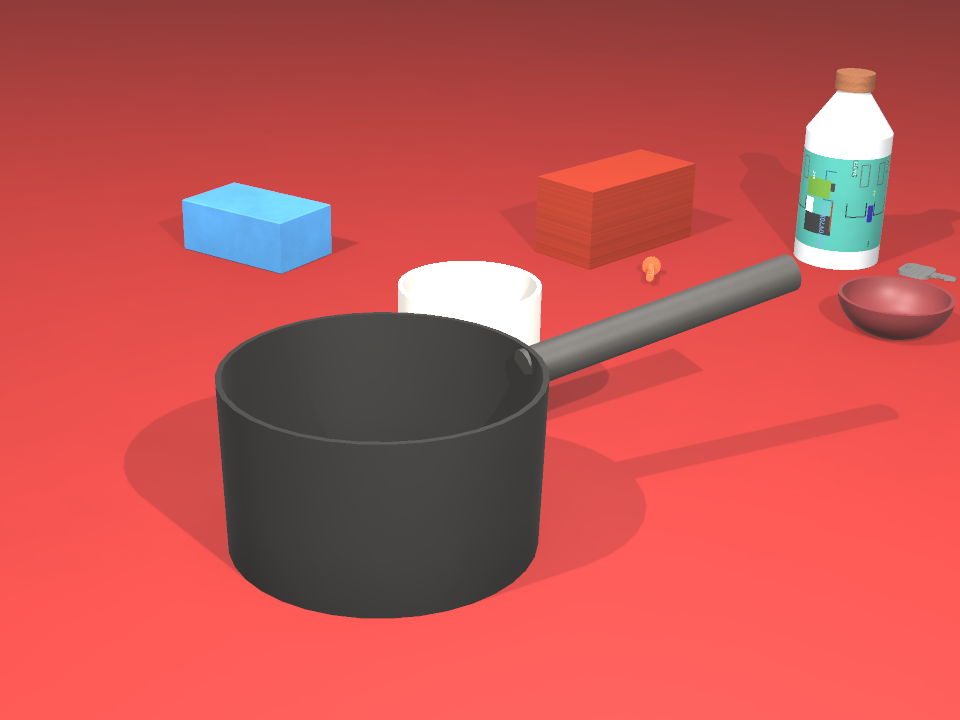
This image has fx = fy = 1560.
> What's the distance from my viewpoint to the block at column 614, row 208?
Approx. 48.4 inches
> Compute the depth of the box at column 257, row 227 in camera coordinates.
Approx. 47.5 inches
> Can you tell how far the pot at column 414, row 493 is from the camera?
Approx. 28.8 inches
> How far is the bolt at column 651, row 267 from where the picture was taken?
Approx. 47.6 inches
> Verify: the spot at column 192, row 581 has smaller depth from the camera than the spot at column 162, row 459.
Yep
